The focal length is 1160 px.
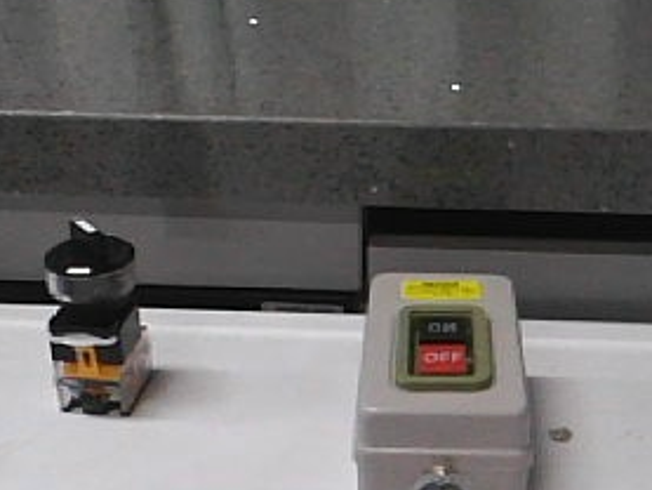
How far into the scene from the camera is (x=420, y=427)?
0.38 m

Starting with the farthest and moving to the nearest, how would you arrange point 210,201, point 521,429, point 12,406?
point 210,201, point 12,406, point 521,429

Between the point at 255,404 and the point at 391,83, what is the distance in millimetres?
168

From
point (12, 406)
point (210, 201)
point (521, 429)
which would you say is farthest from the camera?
point (210, 201)

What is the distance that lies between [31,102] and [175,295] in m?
0.11

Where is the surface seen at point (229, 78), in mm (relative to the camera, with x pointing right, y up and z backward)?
(-46, 79, -552)

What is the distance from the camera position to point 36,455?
1.448 feet

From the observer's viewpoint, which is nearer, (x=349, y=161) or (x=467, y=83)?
(x=349, y=161)

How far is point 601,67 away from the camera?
0.56 meters

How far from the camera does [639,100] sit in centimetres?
51.6

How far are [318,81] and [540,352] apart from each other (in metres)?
0.16

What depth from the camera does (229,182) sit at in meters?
0.51

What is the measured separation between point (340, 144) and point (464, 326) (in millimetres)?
115

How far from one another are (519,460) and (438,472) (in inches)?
1.04

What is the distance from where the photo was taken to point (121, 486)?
0.42m

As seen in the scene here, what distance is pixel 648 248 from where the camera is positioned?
20.28 inches

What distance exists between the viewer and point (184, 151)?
50.4cm

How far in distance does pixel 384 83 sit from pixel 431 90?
2.3cm

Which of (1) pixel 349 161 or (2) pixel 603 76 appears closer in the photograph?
(1) pixel 349 161

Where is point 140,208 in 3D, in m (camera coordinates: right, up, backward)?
(-0.084, 0.016, -0.526)

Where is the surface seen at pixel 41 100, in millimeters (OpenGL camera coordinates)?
(-127, 65, -524)

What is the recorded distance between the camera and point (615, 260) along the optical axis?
51.9 cm
